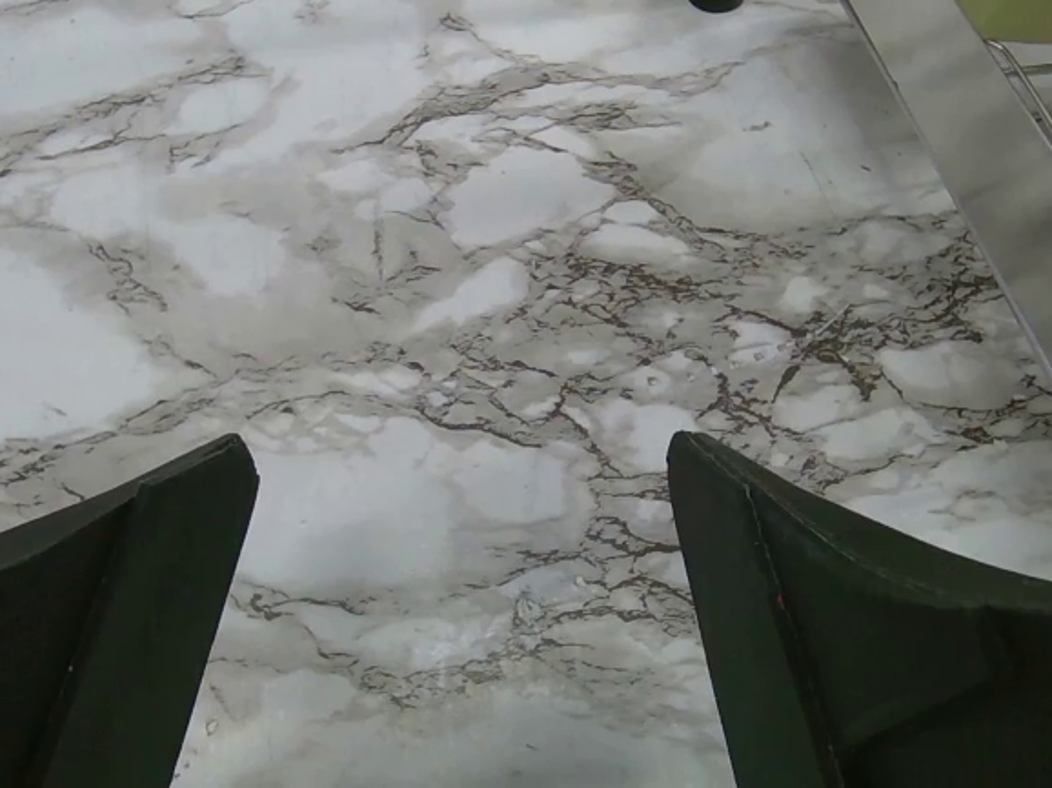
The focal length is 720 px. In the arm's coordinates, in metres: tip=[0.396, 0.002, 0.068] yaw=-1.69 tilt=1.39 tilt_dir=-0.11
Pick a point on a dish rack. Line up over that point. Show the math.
Dish rack: pixel (943, 79)
Spot straight below the gripper: (476, 526)
Gap right in the picture ≈ 0.120 m
Gap up in the picture ≈ 0.089 m
Picture right, in the arm's axes = (cos(yaw), sin(yaw)) = (cos(-1.69), sin(-1.69)) = (-0.119, -0.993)
Picture up, in the arm's axes = (-sin(yaw), cos(yaw)) = (0.993, -0.119)
Move = gap right × picture right + gap up × picture up = 0.120 × (-0.119, -0.993) + 0.089 × (0.993, -0.119) = (0.074, -0.130) m
Target = tip + move = (0.396, 0.002) + (0.074, -0.130) = (0.470, -0.128) m
Distance to move = √(0.074² + (-0.130)²) = 0.150 m
Already lined up (within 0.02 m)? 0.150 ≥ 0.02, so no
